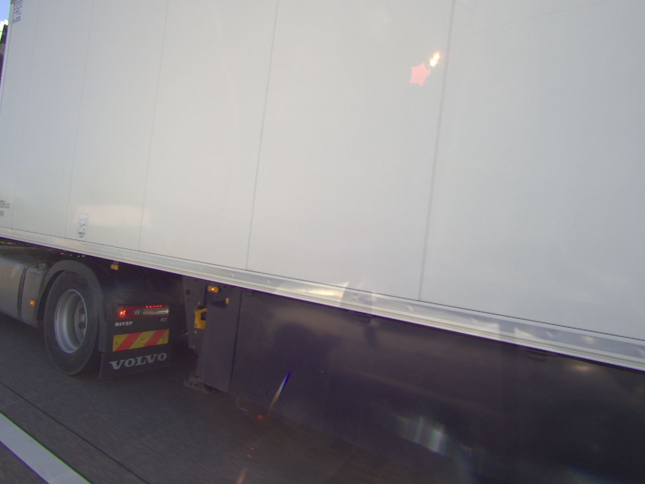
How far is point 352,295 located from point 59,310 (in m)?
3.39

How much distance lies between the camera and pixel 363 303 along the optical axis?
2085 millimetres

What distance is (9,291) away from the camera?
15.5ft

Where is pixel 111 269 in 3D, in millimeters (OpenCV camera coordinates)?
(-2593, 329, 4983)

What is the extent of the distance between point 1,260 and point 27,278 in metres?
0.80

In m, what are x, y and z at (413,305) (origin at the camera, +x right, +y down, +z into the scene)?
(0.46, 0.31, 1.99)

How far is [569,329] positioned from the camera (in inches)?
65.6

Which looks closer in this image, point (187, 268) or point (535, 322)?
point (535, 322)

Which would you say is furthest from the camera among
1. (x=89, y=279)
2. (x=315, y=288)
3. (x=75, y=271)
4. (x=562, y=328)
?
(x=75, y=271)

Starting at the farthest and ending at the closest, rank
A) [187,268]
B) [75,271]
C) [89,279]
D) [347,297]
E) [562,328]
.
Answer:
1. [75,271]
2. [89,279]
3. [187,268]
4. [347,297]
5. [562,328]

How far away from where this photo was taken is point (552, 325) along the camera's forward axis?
5.52 feet

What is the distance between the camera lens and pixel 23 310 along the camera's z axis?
180 inches

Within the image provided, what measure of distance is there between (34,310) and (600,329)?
16.8 feet

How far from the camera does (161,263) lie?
3105mm

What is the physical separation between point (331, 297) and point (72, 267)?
12.8ft

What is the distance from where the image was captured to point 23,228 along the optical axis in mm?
4394

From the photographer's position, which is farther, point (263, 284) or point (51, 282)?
point (51, 282)

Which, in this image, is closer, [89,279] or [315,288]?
[315,288]

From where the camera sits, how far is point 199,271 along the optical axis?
286cm

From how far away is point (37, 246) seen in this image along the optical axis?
4218 millimetres

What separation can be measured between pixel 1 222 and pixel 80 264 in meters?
1.06

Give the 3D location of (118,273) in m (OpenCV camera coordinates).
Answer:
(-2.48, 0.37, 4.93)

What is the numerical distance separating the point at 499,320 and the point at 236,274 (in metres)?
1.66
